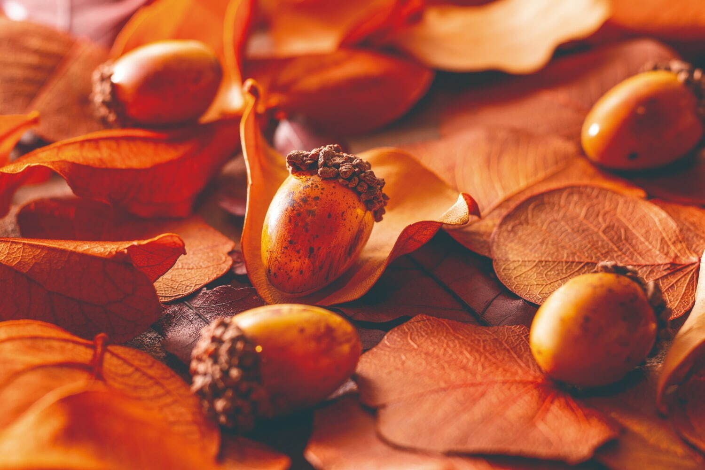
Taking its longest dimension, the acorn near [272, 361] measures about 1.0 inches.
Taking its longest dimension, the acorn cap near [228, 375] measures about 0.6 inches.
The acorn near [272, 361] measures 0.6 inches across.
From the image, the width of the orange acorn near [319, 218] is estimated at 0.7 inches.
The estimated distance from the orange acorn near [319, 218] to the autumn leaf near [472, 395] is 1.5 inches.
